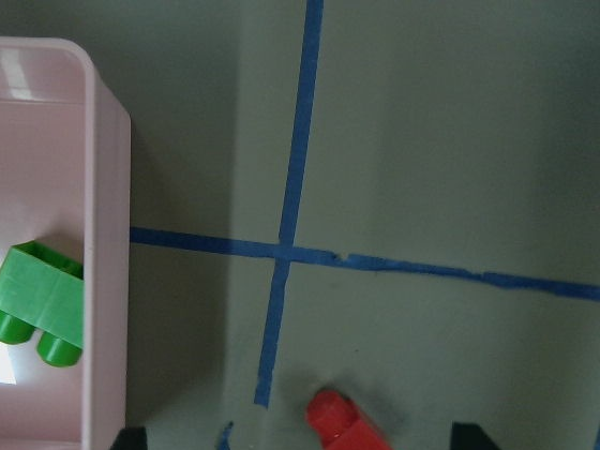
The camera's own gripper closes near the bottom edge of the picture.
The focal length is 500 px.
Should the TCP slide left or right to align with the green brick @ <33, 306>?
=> Confirmed: left.
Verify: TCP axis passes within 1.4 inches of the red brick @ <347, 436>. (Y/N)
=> N
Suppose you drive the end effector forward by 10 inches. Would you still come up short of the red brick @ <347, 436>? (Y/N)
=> N
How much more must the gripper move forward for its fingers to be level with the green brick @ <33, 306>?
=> Still 0.125 meters.
